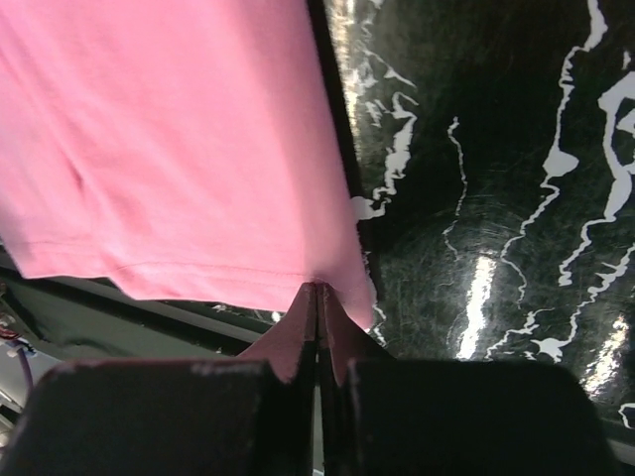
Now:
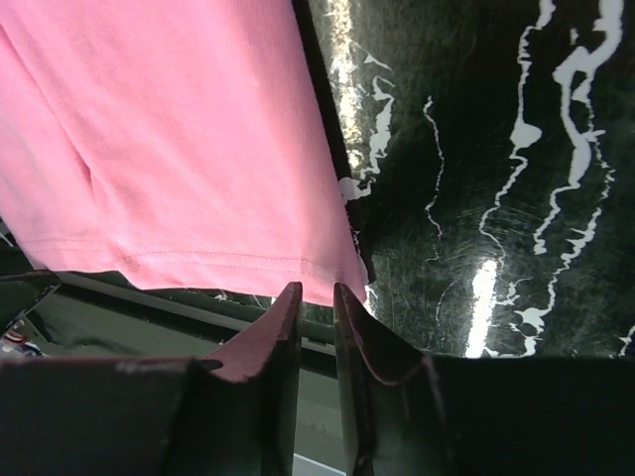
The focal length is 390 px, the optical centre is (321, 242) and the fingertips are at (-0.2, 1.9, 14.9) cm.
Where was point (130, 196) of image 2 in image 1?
[125, 206]
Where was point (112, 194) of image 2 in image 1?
[106, 204]
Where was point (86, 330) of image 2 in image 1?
[79, 331]
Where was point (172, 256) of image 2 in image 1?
[169, 267]
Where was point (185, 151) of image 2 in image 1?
[185, 159]
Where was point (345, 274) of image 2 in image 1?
[353, 293]
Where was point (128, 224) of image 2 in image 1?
[122, 234]
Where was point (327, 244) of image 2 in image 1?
[335, 262]
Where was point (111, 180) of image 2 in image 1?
[105, 189]
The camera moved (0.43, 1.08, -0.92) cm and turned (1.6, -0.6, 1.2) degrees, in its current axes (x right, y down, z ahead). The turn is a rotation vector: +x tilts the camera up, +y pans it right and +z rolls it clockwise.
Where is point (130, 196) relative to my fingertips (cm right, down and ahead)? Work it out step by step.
Match in image 1: (125, 206)
Lens distortion: small
With the camera's turn undone = (125, 206) rotated by (-1.6, 0.6, -1.2) degrees = (130, 221)
Disparity in y = 221 - 196 = 25 px
Pixels from centre = 221 - 242 = -21 px
Depth = (focal length × move down - pixels from centre × move ahead) / disparity = (390 × 1.08 - (-21) × (-0.92)) / 25 = (421.2 - 19.32) / 25 = 401.88 / 25 = 16.1 cm
Right of the camera = (x - centre x) × depth / focal length = (130 - 321) × 16.1 / 390 = -7.9 cm
Down from the camera = (y - centre y) × depth / focal length = (196 - 242) × 16.1 / 390 = -1.9 cm
Offset = (right, down, depth) - fingertips = (-7.9, -1.9, 16.1) - (-0.2, 1.9, 14.9) = (-7.7, -3.8, 1.2) cm
Between the fingers? no
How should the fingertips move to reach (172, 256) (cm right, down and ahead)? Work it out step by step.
Match in image 1: (169, 267)
Lens distortion: small
With the camera's turn undone = (169, 267) rotated by (-1.6, 0.6, -1.2) degrees = (174, 281)
Disparity in y = 281 - 256 = 25 px
Pixels from centre = 281 - 242 = 39 px
Depth = (focal length × move down - pixels from centre × move ahead) / disparity = (390 × 1.08 - 39 × (-0.92)) / 25 = (421.2 - (-35.88)) / 25 = 457.08 / 25 = 18.3 cm
Right of the camera = (x - centre x) × depth / focal length = (172 - 321) × 18.3 / 390 = -7.0 cm
Down from the camera = (y - centre y) × depth / focal length = (256 - 242) × 18.3 / 390 = 0.7 cm
Offset = (right, down, depth) - fingertips = (-7.0, 0.7, 18.3) - (-0.2, 1.9, 14.9) = (-6.8, -1.2, 3.4) cm
Between the fingers? no
